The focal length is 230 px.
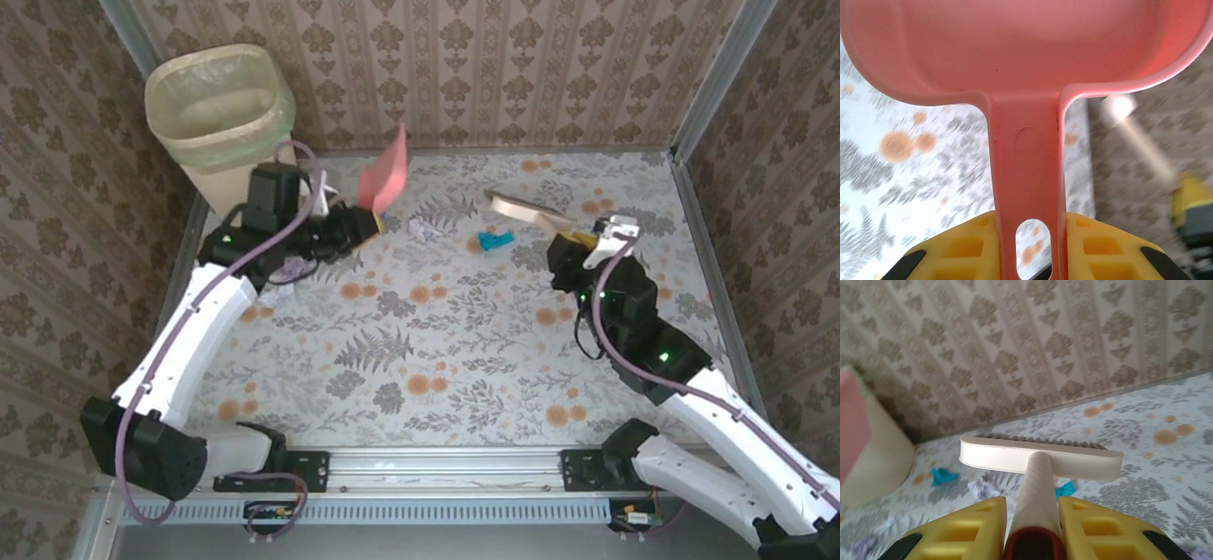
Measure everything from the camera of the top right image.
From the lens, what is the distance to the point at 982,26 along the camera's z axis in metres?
0.103

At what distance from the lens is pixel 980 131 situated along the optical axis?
1.396 feet

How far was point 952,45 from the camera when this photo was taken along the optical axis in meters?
0.104

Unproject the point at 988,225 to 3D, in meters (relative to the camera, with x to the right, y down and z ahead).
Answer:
(-0.014, 0.030, 0.078)

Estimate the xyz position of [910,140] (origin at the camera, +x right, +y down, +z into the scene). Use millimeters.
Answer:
(-170, 0, 327)

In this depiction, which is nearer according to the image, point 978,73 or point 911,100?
point 911,100

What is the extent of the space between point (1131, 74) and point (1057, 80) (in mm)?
31

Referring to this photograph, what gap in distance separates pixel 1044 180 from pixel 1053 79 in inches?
1.95

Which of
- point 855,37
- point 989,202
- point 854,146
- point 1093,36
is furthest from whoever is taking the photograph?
point 989,202

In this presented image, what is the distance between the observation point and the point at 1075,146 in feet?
2.300

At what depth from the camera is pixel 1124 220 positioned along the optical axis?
760 mm

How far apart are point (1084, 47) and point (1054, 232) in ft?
0.259

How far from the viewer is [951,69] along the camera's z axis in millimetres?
105

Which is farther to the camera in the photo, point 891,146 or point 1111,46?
point 891,146

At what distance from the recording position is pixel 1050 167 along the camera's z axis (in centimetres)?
7.4

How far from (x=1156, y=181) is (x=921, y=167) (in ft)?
2.185

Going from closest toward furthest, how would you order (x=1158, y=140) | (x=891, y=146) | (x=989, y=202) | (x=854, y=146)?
1. (x=854, y=146)
2. (x=891, y=146)
3. (x=989, y=202)
4. (x=1158, y=140)

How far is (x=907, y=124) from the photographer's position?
325 millimetres

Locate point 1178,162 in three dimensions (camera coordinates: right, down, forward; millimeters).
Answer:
(438, 65, 658)

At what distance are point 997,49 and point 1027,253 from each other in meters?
0.495

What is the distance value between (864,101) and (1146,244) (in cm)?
33.8

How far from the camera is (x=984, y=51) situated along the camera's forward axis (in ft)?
0.340

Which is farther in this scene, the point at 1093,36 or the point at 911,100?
the point at 1093,36
